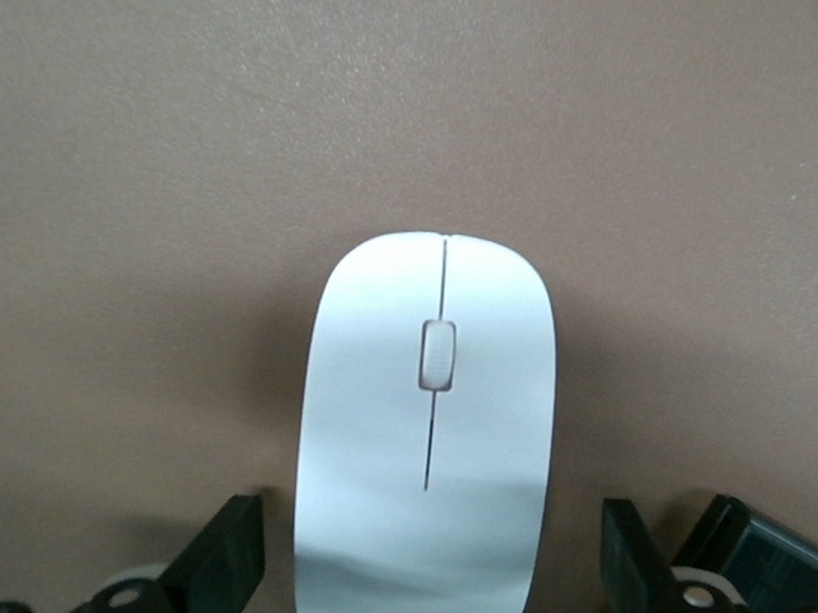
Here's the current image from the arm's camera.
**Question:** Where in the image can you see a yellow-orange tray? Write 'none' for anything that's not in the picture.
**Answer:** none

